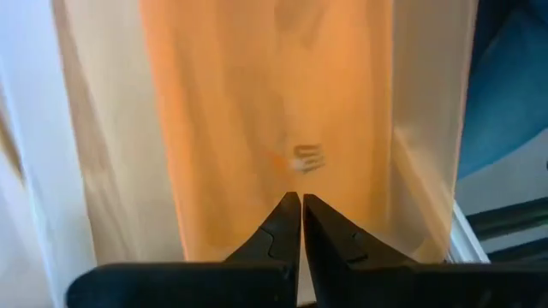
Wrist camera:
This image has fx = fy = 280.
Query: Quick one: pixel x=100, y=275 nearer the lens than pixel x=14, y=89?
Result: yep
Query: Report the depth value at pixel x=92, y=287. Answer in meters. Roughly is fine. Number only.
Result: 0.04
Query: Which sits in front relative to the camera, pixel x=366, y=121 or pixel x=133, y=94?
Result: pixel x=133, y=94
Query: In three-dimensional space, how far apart are pixel x=366, y=121 and pixel x=326, y=211 in meters? Roughly is fine. Number only.
Result: 0.17
Query: Say how far pixel x=133, y=94 is from pixel x=100, y=275. Answer in meters. Roughly is fine. Number only.
Result: 0.19
Query: camera to pixel x=326, y=211 distance pls
Answer in meters. Roughly is fine. Number only.
Result: 0.09
Query: what depth is pixel x=57, y=221 at
Answer in meters. Roughly is fine. Number only.
Result: 0.20
